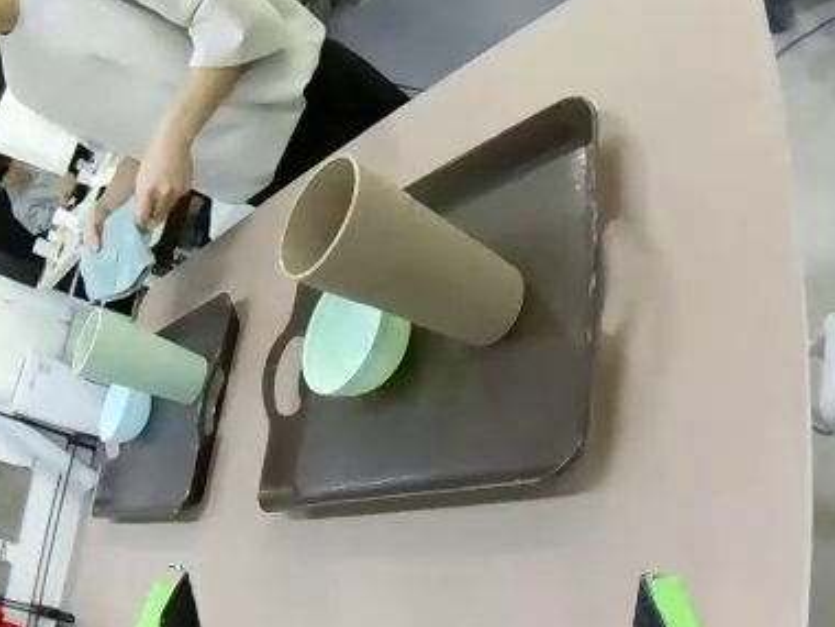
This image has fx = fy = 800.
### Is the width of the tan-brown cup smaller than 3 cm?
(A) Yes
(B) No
(B) No

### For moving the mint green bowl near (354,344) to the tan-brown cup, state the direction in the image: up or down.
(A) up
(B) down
(A) up

